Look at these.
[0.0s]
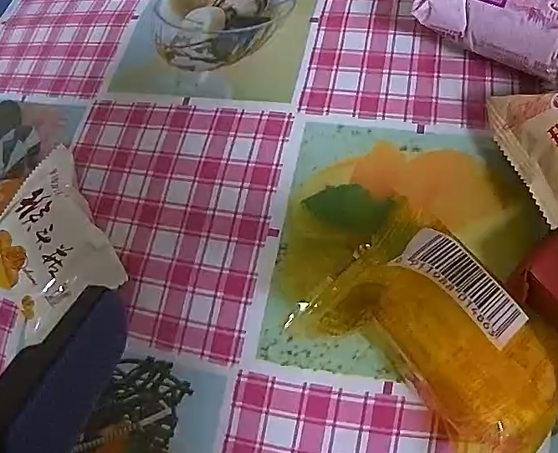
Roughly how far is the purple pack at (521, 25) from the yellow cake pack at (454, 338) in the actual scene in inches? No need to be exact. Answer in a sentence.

A straight line from the purple pack at (521, 25) to the yellow cake pack at (454, 338) would be 5 inches long.

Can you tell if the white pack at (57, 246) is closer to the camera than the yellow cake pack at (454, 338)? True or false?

false

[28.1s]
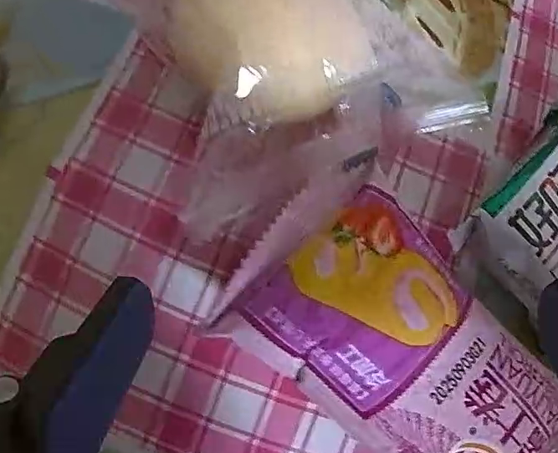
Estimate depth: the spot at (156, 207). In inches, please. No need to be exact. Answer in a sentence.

The spot at (156, 207) appears at a camera distance of 6 inches.

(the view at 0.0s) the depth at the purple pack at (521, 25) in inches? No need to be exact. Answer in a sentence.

The distance from the camera to the purple pack at (521, 25) is 8 inches.

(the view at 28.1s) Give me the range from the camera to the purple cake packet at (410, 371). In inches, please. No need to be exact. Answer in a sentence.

Measured from the camera, the purple cake packet at (410, 371) is 4 inches away.

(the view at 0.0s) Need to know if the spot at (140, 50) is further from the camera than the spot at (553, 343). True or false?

true

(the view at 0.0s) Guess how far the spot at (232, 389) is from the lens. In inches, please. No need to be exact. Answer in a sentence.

The z-distance from the camera to the spot at (232, 389) is 8 inches.

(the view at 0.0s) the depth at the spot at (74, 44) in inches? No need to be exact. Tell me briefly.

The spot at (74, 44) sits 12 inches from the camera.

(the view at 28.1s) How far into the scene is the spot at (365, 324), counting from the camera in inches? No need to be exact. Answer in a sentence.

The spot at (365, 324) lies at roughly 4 inches from the camera.

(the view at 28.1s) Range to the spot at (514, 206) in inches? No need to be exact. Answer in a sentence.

Along the camera's viewing axis, the spot at (514, 206) is 5 inches out.

